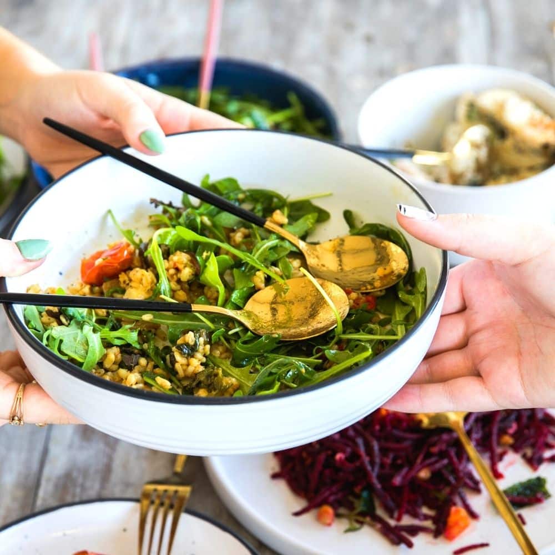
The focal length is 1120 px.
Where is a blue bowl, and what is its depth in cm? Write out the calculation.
Position in the image: (228, 80)
Edge pixels: (31, 162), (311, 86)
Apparent size = √((311 − 31)² + (162 − 86)²) = 290 px
Actual size ≈ 24.2 cm
Distance from the camera = focal length × actual size ÷ apparent size = 1120 × 24.2 ÷ 290 = 93.5 cm
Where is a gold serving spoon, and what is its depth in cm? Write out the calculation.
Position in the image: (320, 259)
Edge pixels: (43, 120), (400, 278)
Apparent size = √((400 − 43)² + (278 − 120)²) = 390 px
Actual size ≈ 20.5 cm
Distance from the camera = focal length × actual size ÷ apparent size = 1120 × 20.5 ÷ 390 = 58.9 cm
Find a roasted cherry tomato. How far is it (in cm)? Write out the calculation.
Position in the image: (106, 263)
Edge pixels: (81, 278), (132, 248)
Apparent size = √((132 − 81)² + (278 − 248)²) = 59 px
Actual size ≈ 3.1 cm
Distance from the camera = focal length × actual size ÷ apparent size = 1120 × 3.1 ÷ 59 = 58.8 cm
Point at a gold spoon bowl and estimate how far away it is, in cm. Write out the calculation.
Position in the image: (288, 309)
Edge pixels: (192, 311), (348, 305)
Apparent size = √((348 − 192)² + (311 − 305)²) = 156 px
Actual size ≈ 7.8 cm
Distance from the camera = focal length × actual size ÷ apparent size = 1120 × 7.8 ÷ 156 = 56.0 cm
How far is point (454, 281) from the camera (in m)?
0.620
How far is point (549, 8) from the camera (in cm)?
107.5
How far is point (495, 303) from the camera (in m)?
0.608
